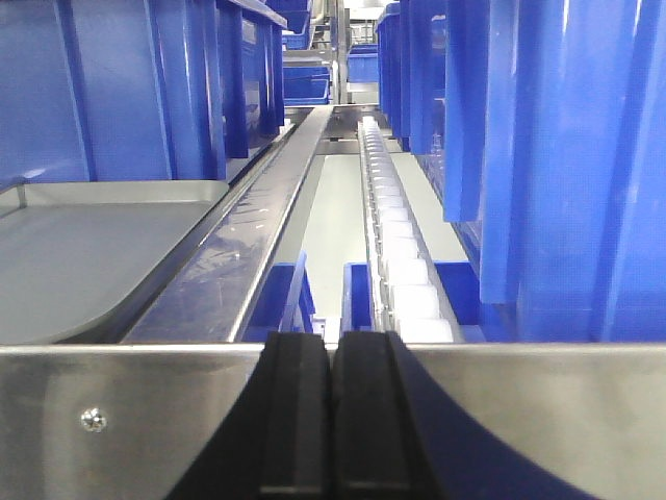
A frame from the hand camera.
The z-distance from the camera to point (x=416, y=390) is nine centimetres.
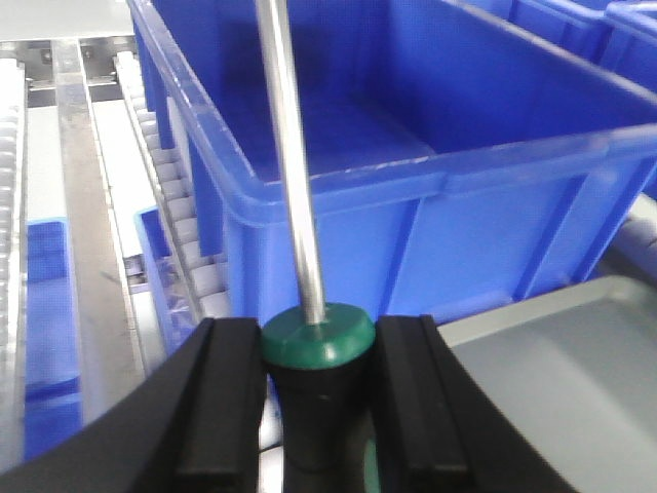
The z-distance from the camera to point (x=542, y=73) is forty-seven centimetres.
